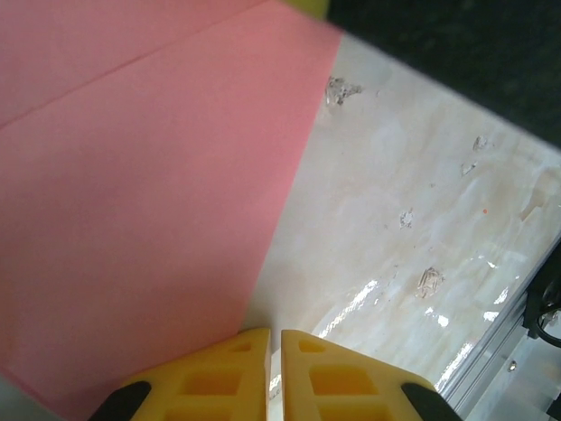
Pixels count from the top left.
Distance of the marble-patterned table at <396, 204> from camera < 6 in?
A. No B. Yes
B. Yes

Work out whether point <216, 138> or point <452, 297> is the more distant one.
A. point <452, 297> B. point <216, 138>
A. point <452, 297>

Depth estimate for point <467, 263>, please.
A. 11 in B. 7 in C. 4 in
B. 7 in

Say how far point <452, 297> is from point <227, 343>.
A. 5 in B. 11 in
A. 5 in

